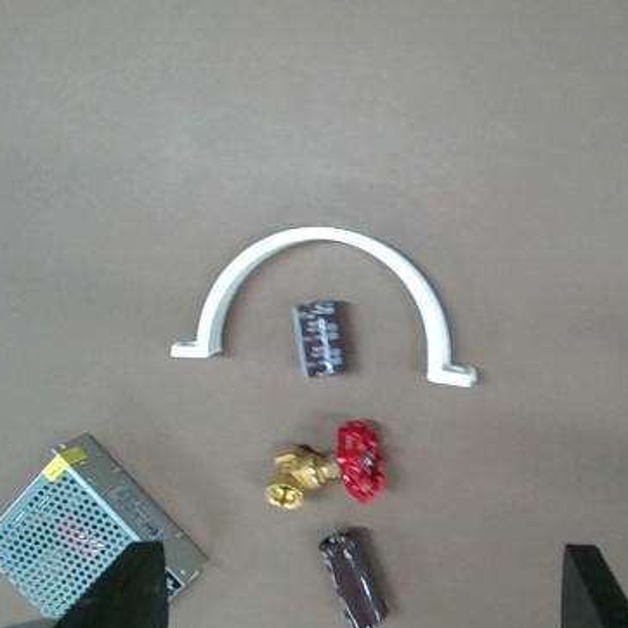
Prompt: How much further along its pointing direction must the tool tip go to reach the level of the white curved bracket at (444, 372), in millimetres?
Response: The remaining forward travel before the fingers are even with the white curved bracket at (444, 372) is 256 millimetres.

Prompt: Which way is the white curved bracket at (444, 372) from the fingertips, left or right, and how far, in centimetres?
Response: Measured left/right from the fingertips, the white curved bracket at (444, 372) sits 3.4 centimetres right.

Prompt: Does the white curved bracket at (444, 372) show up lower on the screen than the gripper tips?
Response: No.

